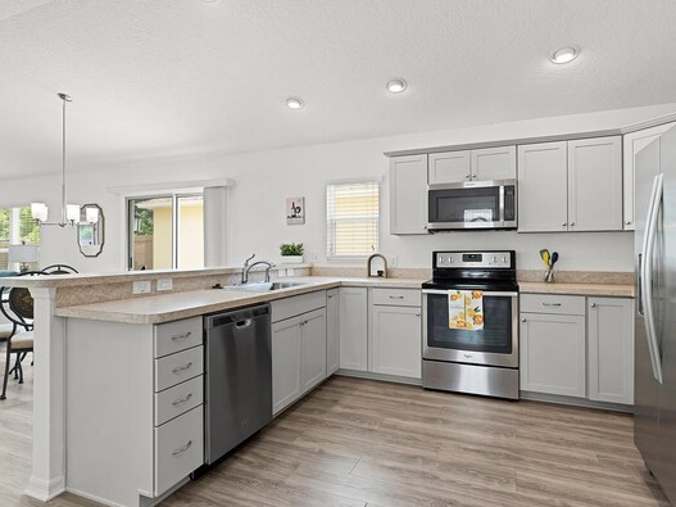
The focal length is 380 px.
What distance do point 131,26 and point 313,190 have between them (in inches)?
93.2

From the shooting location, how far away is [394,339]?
3.55 meters

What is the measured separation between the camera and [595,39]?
274 centimetres

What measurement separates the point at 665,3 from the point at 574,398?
9.29ft

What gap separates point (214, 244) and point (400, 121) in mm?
2886

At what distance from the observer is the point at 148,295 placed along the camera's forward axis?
2488 millimetres

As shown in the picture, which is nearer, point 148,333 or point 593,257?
point 148,333

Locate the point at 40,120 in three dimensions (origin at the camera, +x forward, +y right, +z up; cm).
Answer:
(481, -371, 166)

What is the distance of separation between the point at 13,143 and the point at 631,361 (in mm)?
7647

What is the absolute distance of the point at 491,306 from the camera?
319 cm

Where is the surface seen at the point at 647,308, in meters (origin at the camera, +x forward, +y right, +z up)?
(1.75, 1.43, -0.25)

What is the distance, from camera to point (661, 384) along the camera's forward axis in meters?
1.78

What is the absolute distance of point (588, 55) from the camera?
9.51 feet

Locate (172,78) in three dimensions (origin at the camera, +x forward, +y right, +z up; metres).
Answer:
(3.72, -1.60, 1.68)

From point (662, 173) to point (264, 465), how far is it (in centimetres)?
253

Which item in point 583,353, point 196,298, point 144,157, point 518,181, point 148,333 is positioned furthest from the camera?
point 144,157

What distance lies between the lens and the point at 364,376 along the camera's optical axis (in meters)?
3.71

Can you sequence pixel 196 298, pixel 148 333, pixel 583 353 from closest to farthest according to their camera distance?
pixel 148 333 < pixel 196 298 < pixel 583 353

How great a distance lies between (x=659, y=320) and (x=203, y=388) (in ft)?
7.42

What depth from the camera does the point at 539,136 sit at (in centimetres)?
356

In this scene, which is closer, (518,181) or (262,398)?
(262,398)

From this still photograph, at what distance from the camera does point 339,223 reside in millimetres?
4594
